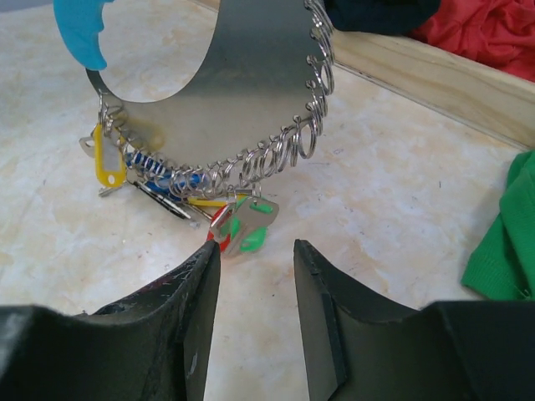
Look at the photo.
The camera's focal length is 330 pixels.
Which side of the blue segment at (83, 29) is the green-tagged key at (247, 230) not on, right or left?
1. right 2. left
2
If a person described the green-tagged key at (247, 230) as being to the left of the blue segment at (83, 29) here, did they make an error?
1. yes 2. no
1
